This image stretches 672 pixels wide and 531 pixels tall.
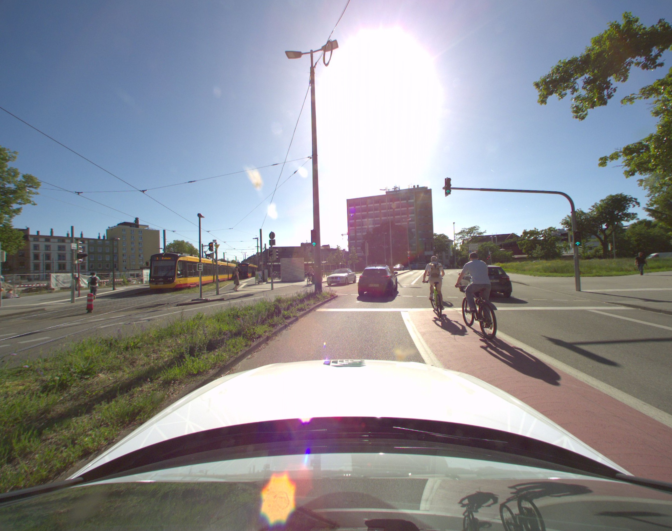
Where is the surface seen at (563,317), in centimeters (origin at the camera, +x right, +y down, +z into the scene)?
(628, 148, 710)

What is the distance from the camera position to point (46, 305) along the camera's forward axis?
45.5 feet

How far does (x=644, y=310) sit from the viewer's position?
7908mm

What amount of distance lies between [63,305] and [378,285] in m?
17.2

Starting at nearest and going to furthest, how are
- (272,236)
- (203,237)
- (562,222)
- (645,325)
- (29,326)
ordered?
(645,325) → (29,326) → (203,237) → (272,236) → (562,222)

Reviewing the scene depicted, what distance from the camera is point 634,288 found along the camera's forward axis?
12.6m

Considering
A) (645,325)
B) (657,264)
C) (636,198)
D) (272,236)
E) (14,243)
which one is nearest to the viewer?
(645,325)

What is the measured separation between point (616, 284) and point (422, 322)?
52.0ft

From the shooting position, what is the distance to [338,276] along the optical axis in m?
21.3

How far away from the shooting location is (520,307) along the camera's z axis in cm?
874

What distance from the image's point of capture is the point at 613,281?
16.0 m

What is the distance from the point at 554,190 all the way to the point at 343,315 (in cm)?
1352

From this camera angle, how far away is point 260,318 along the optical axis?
258 inches

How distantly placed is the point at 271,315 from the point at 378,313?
135 inches

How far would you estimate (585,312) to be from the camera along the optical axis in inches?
301

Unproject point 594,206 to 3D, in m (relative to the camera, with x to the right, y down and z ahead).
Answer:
(41.90, -9.34, 41.48)

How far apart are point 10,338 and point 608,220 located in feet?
198

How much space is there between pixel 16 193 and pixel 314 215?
50550mm

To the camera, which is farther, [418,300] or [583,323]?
[418,300]

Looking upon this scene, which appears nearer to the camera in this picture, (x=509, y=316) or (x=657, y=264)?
(x=509, y=316)

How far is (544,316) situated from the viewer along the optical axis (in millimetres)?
7191

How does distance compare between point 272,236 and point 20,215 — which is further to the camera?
point 20,215

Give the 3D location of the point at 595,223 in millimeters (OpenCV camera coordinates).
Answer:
(41919, -6600, 41330)
